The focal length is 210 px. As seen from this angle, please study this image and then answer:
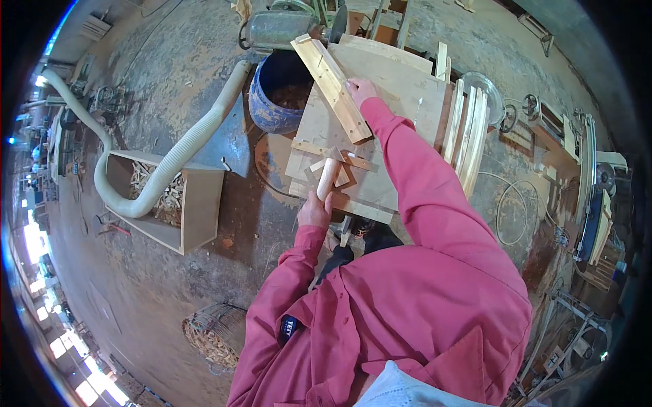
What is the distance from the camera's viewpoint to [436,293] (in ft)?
0.693

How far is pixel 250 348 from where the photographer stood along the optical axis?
27.6 centimetres

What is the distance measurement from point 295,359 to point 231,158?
1.568 m

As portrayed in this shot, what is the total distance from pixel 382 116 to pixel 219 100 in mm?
1210

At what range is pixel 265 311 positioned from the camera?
349 millimetres

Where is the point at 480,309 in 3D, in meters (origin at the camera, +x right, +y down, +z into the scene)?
(0.157, 0.107, 0.151)

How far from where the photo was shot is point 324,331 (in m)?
0.274

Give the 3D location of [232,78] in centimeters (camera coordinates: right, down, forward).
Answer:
(-70.0, -93.9, 122.4)

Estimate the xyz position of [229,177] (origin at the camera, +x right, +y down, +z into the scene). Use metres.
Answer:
(-0.767, -0.213, 1.512)

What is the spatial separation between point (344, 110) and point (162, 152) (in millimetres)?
1900

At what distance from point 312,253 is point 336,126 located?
0.371 m

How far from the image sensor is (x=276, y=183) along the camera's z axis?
150.2 cm

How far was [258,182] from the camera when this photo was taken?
4.890 feet

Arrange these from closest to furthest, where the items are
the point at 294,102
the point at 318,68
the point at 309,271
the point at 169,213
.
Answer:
the point at 309,271 < the point at 318,68 < the point at 294,102 < the point at 169,213

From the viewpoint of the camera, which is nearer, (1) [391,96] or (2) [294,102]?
(1) [391,96]

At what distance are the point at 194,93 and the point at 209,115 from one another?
29.42 inches

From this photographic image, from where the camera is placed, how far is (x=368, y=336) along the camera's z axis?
0.717 feet

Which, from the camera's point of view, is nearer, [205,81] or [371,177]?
[371,177]

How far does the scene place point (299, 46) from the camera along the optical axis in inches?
21.46

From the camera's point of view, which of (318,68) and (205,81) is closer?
(318,68)

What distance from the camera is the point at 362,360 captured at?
0.602ft

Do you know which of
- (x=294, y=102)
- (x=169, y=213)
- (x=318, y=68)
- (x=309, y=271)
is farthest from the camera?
(x=169, y=213)

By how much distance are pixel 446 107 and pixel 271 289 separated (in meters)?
0.728
